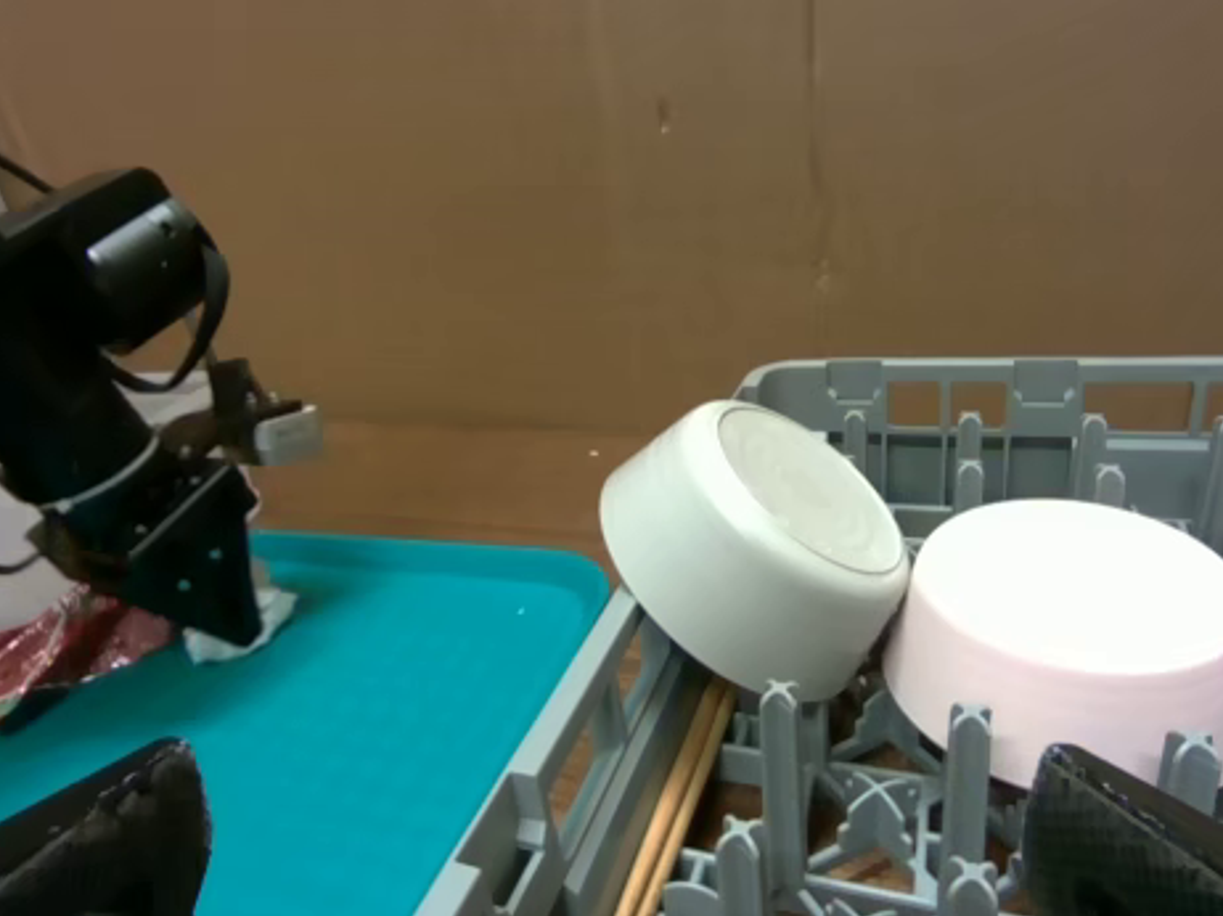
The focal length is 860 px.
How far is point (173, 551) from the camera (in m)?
0.382
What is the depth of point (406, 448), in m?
0.717
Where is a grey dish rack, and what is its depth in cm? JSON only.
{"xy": [522, 896], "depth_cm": 20.9}
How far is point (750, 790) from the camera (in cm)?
32.9
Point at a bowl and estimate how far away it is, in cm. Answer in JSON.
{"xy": [753, 533], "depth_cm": 26.7}
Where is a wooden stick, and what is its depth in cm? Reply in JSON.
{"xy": [668, 803], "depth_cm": 29.0}
